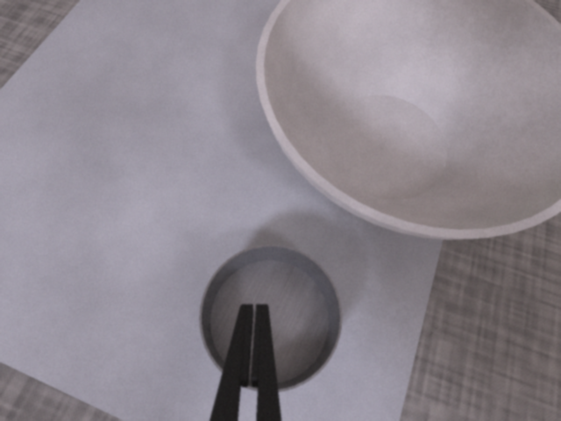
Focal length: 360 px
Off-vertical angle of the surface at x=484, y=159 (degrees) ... 39
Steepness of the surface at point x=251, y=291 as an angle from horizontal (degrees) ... 0
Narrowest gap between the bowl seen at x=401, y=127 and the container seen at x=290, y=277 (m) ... 0.029
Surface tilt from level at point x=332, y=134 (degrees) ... 0
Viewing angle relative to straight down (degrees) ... 22
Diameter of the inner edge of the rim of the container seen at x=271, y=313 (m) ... 0.064
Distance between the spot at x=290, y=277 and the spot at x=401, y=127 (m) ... 0.124
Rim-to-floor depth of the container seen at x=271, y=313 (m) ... 0.025
